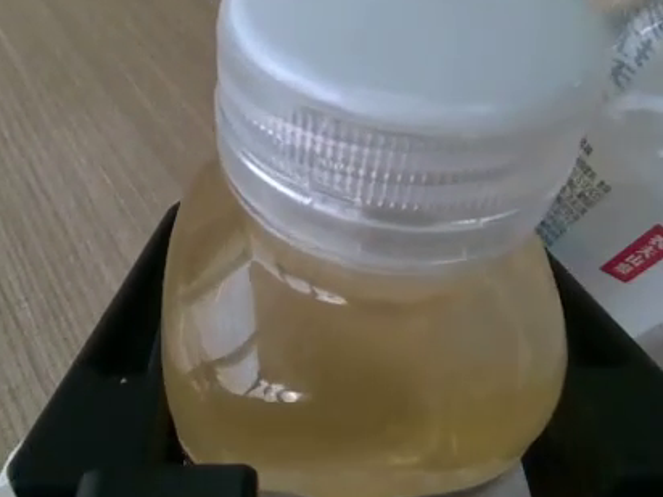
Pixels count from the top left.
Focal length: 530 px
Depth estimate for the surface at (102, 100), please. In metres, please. I'd estimate 0.259m.
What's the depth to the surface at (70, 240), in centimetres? 21.6cm or so.
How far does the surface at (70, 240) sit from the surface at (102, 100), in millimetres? roughly 85mm
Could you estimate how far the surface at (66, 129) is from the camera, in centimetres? 24.5cm, roughly.
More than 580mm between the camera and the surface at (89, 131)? Nope
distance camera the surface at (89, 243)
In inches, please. I'd say 8.5in.
